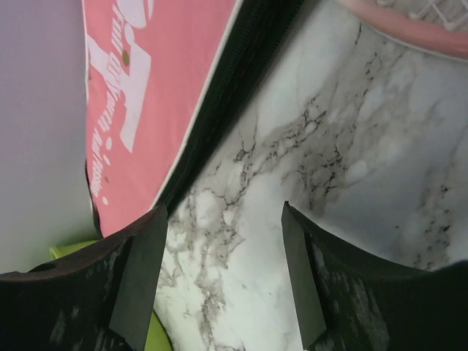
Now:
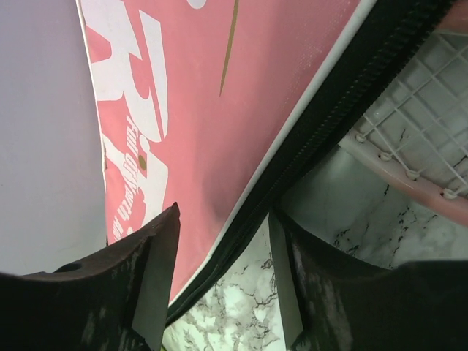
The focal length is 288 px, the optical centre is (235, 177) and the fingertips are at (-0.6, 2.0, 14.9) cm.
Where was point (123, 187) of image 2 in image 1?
[105, 96]
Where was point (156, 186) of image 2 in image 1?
[137, 83]
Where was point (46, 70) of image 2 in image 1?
out of view
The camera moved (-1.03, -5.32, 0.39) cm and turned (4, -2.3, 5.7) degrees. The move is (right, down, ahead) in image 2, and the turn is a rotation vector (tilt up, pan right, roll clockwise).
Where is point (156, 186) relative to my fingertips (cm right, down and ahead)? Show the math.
Match in image 1: (137, 83)
Lens distortion: small
Without the rotation = (137, 83) rotated by (-4, 2.3, -5.7) degrees = (144, 115)
Shift in y = 115 - 186 = -71 px
Pixels from centre = 115 - 177 = -62 px
Depth = (focal length * move down - pixels from centre * move ahead) / shift = (288 * (-5.32) - (-62) * 0.39) / (-71) = (-1532.16 - (-24.18)) / (-71) = -1507.98 / (-71) = 21.2 cm
Right of the camera = (x - centre x) * depth / focal length = (156 - 235) * 21.2 / 288 = -5.8 cm
Down from the camera = (y - centre y) * depth / focal length = (186 - 177) * 21.2 / 288 = 0.7 cm
From the fingertips = (right, down, depth) - fingertips = (-5.8, 0.7, 21.2) - (-0.6, 2.0, 14.9) = (-5.2, -1.3, 6.3) cm
Between the fingers? no
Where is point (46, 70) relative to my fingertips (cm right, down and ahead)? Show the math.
Match in image 1: out of view, so can't triangulate
Depth ~ 21.6 cm
Right of the camera ~ -14.4 cm
Down from the camera ~ -8.1 cm
From the fingertips = (right, down, depth) - fingertips = (-14.4, -8.1, 21.6) - (-0.6, 2.0, 14.9) = (-13.8, -10.1, 6.7) cm
Between the fingers? no
